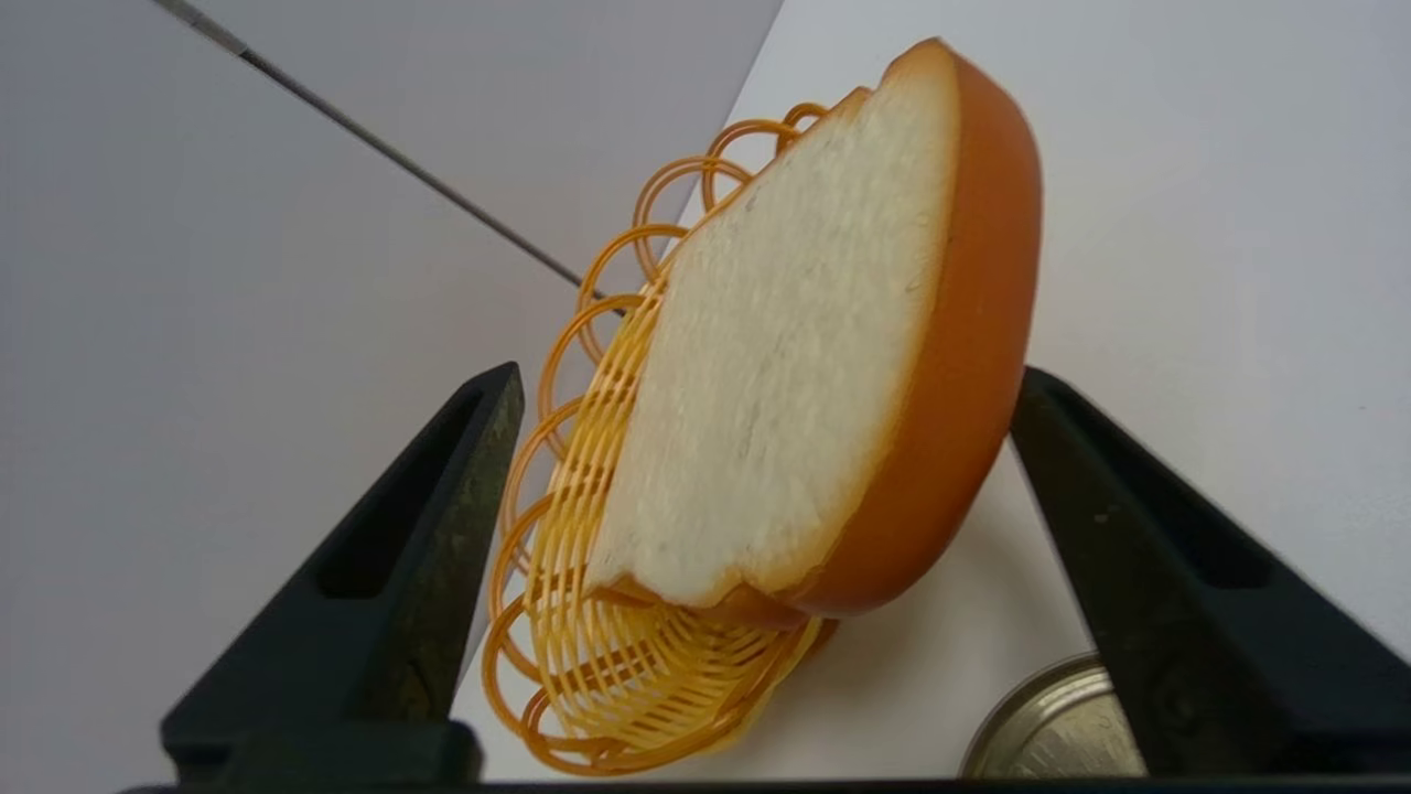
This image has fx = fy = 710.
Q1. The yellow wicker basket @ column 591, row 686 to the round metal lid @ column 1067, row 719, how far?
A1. 11.5 centimetres

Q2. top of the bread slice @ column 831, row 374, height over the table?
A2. 9.6 centimetres

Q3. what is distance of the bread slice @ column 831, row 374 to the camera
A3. 11.5 centimetres

